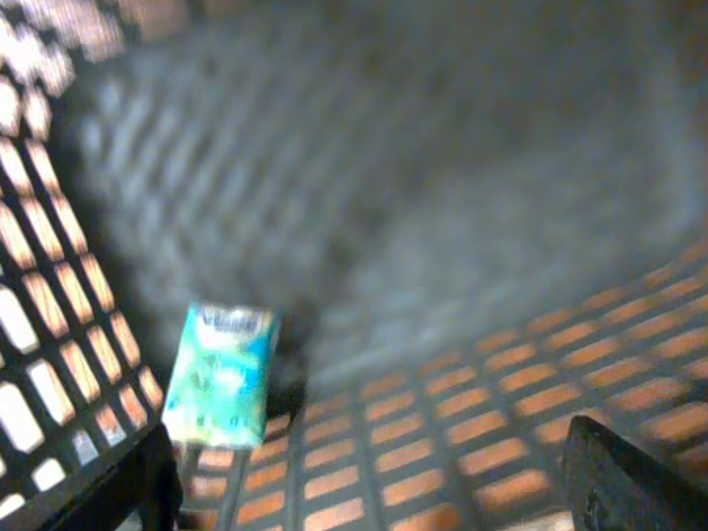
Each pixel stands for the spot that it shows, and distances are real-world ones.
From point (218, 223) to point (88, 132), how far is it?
89mm

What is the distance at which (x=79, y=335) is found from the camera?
25.6cm

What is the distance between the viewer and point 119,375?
27.3 cm

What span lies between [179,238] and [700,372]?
0.911 ft

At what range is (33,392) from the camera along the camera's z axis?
0.215 metres

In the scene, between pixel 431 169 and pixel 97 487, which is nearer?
pixel 97 487

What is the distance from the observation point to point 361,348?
32.0 centimetres

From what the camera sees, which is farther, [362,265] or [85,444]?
[362,265]

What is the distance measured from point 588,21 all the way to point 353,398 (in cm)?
26.3

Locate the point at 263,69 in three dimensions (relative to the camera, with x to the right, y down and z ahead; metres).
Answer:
(-0.052, -0.113, 0.297)

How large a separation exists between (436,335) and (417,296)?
0.028 m

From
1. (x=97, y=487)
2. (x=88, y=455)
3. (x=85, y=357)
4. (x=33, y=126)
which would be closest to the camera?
(x=97, y=487)

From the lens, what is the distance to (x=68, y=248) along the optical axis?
27.2 cm

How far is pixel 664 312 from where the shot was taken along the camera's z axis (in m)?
0.263

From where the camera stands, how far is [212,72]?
0.296m

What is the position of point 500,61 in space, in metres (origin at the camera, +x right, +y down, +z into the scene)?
(0.087, -0.121, 0.299)

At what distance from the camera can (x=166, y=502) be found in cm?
9.3

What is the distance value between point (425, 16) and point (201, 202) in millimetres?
171

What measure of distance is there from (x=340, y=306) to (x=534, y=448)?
146 mm

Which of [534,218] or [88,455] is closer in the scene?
[88,455]

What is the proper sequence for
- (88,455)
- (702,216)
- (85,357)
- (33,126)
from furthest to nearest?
(702,216) > (33,126) > (85,357) > (88,455)

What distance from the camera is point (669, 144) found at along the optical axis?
0.305 metres

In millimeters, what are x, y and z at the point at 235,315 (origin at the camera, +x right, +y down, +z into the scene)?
(-66, 28, 290)
